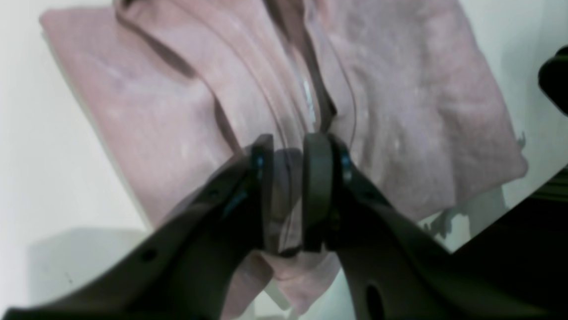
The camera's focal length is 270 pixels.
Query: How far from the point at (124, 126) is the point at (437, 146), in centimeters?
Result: 18.4 centimeters
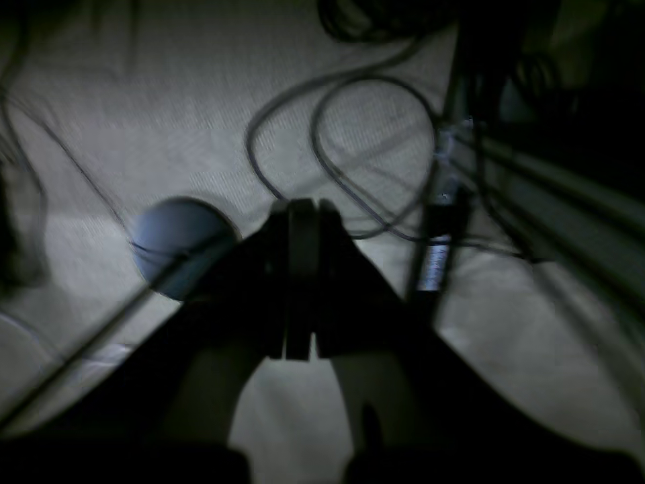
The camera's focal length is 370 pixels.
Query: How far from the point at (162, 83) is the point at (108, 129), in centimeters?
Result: 5.5 centimeters
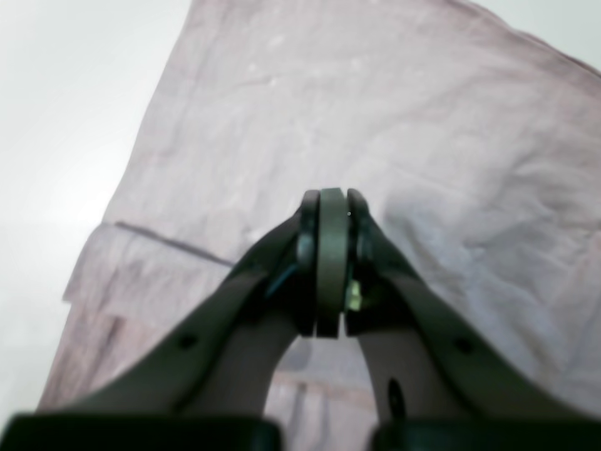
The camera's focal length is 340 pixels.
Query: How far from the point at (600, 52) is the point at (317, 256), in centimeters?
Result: 25.2 centimeters
